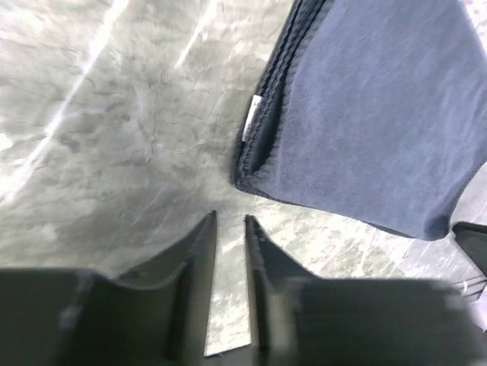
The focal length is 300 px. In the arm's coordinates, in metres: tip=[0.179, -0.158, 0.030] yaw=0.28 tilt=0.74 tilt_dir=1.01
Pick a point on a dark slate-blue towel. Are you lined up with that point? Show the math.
Dark slate-blue towel: at (367, 133)
Going straight down, the gripper lands at: (208, 202)
Error right in the image ≈ 0.118 m
Error up in the image ≈ 0.026 m
Image right, in the arm's axes = (cos(yaw), sin(yaw)) = (cos(0.28), sin(0.28)) = (0.961, 0.276)
Image up, in the arm's axes = (-sin(yaw), cos(yaw)) = (-0.276, 0.961)
Move = error right × image right + error up × image up = 0.118 × (0.961, 0.276) + 0.026 × (-0.276, 0.961) = (0.106, 0.058) m
New position = tip + move = (0.179, -0.158) + (0.106, 0.058) = (0.285, -0.100) m
Length of the move = √(0.106² + 0.058²) = 0.121 m
Lined up (within 0.02 m)? 0.121 ≥ 0.02, so no
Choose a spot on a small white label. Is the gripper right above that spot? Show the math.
Small white label: at (256, 99)
Going straight down, the gripper lands at: (208, 202)
Error right in the image ≈ 0.026 m
Error up in the image ≈ 0.055 m
Image right, in the arm's axes = (cos(yaw), sin(yaw)) = (cos(0.28), sin(0.28)) = (0.961, 0.276)
Image up, in the arm's axes = (-sin(yaw), cos(yaw)) = (-0.276, 0.961)
Move = error right × image right + error up × image up = 0.026 × (0.961, 0.276) + 0.055 × (-0.276, 0.961) = (0.010, 0.060) m
New position = tip + move = (0.179, -0.158) + (0.010, 0.060) = (0.189, -0.098) m
Length of the move = √(0.010² + 0.060²) = 0.061 m
Lined up (within 0.02 m)? 0.061 ≥ 0.02, so no
